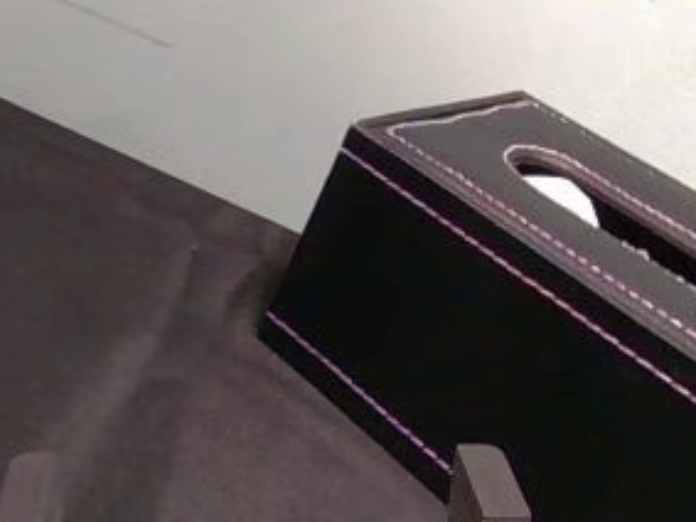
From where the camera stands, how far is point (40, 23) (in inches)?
27.76

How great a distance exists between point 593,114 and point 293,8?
210 mm

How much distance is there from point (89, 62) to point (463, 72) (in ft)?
0.91

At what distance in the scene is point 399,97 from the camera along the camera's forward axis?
67.8cm

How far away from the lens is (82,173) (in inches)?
16.21

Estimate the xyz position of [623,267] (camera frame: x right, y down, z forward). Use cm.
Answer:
(8.1, 0.1, 31.0)

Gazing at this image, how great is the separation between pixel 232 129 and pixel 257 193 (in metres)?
0.05

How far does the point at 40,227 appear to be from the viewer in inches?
14.47

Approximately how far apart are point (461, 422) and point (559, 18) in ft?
1.25

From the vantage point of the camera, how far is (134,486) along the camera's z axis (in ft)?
0.93

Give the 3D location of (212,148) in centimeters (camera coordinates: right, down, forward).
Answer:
(-10.2, -8.5, 72.6)

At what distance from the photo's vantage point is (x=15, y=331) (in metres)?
0.32

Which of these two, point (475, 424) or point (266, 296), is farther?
point (266, 296)

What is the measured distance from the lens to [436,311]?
1.054ft

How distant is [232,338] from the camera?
1.185ft

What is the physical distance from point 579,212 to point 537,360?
0.06m

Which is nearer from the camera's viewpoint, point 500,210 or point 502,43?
point 500,210

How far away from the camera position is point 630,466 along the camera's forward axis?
11.69 inches

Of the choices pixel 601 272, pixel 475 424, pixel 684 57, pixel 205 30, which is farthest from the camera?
pixel 205 30

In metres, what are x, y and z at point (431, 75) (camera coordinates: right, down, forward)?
(0.055, -0.127, 0.666)

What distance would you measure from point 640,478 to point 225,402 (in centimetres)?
12.8

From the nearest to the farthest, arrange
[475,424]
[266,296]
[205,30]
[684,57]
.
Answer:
[475,424]
[266,296]
[684,57]
[205,30]
